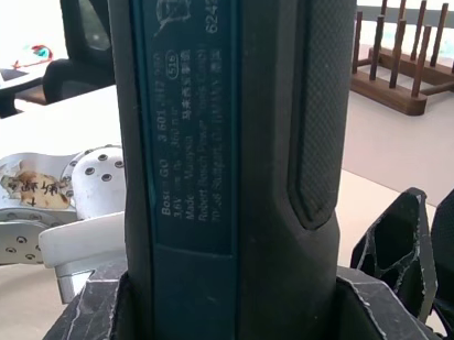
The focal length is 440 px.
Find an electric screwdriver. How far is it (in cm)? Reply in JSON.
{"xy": [233, 50], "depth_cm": 5.7}
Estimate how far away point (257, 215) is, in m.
0.063
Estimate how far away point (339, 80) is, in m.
0.063
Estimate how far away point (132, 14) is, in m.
0.060
